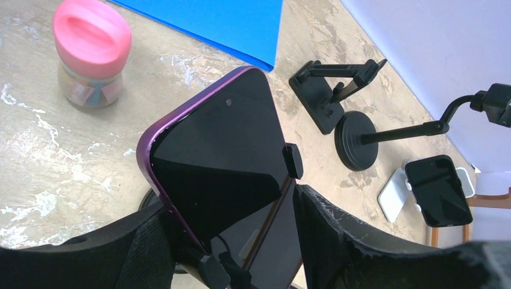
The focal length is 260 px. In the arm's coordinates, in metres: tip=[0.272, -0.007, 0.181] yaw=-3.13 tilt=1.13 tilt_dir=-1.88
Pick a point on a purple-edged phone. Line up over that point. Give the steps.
Purple-edged phone: pixel (210, 156)
Going straight down, the gripper lands at: (245, 190)
Offset right in the image ≈ -0.038 m
Offset up in the image ≈ 0.011 m
Image right, in the arm's axes = (cos(yaw), sin(yaw)) = (cos(-3.13), sin(-3.13)) = (-1.000, -0.012)
Image up, in the arm's axes = (-sin(yaw), cos(yaw)) = (0.012, -1.000)
Move = offset right * image right + offset up * image up = -0.038 * (-1.000, -0.012) + 0.011 * (0.012, -1.000) = (0.038, -0.011) m
Target = tip + move = (0.272, -0.007) + (0.038, -0.011) = (0.310, -0.018) m
Length of the move = sqrt(0.038^2 + (-0.011)^2) = 0.040 m
Lined up before the move (within 0.02 m)? 0.040 >= 0.02, so no
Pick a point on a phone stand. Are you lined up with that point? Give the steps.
Phone stand: pixel (320, 99)
Going straight down, the gripper lands at: (245, 190)
Offset right in the image ≈ 0.237 m
Offset up in the image ≈ 0.159 m
Image right, in the arm's axes = (cos(yaw), sin(yaw)) = (cos(-3.13), sin(-3.13)) = (-1.000, -0.012)
Image up, in the arm's axes = (-sin(yaw), cos(yaw)) = (0.012, -1.000)
Move = offset right * image right + offset up * image up = 0.237 * (-1.000, -0.012) + 0.159 * (0.012, -1.000) = (-0.235, -0.162) m
Target = tip + move = (0.272, -0.007) + (-0.235, -0.162) = (0.037, -0.169) m
Length of the move = sqrt((-0.235)^2 + (-0.162)^2) = 0.285 m
Lined up (within 0.02 m)? 0.285 >= 0.02, so no
